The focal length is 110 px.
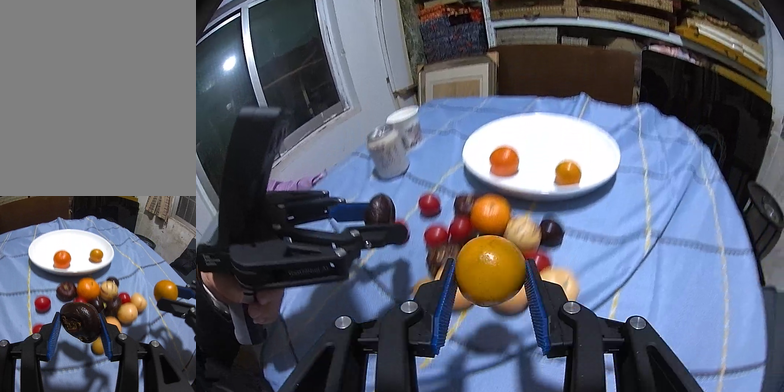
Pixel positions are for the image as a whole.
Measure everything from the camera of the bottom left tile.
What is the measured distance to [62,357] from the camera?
159 millimetres

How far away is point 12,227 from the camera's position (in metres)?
0.780

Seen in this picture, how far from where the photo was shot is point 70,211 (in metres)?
1.011

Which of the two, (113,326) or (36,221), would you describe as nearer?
(113,326)

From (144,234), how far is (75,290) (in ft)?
5.626

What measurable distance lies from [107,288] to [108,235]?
361 mm

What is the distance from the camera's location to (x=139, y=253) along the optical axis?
1.334 ft

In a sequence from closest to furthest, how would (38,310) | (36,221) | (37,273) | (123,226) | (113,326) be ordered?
(113,326) → (38,310) → (37,273) → (36,221) → (123,226)

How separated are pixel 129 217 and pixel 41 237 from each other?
1.485 m

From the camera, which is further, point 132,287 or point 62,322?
point 132,287

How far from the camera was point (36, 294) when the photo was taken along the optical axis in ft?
0.708

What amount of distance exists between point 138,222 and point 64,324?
1898mm

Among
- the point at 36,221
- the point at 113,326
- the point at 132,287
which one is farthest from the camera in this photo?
the point at 36,221

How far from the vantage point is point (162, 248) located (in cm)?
129.3

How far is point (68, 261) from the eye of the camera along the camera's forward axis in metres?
0.260

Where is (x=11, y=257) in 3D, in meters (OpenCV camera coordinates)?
(-0.277, -0.118, 0.269)

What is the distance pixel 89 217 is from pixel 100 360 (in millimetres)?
685

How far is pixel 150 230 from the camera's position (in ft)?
4.367

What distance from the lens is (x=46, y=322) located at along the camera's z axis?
0.615 ft

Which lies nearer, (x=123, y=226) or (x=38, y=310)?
(x=38, y=310)

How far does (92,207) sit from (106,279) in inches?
46.66

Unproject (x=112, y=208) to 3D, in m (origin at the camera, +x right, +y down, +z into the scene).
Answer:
(0.228, -1.053, 1.095)

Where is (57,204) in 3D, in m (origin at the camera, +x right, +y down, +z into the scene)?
(-0.400, -0.982, 0.867)
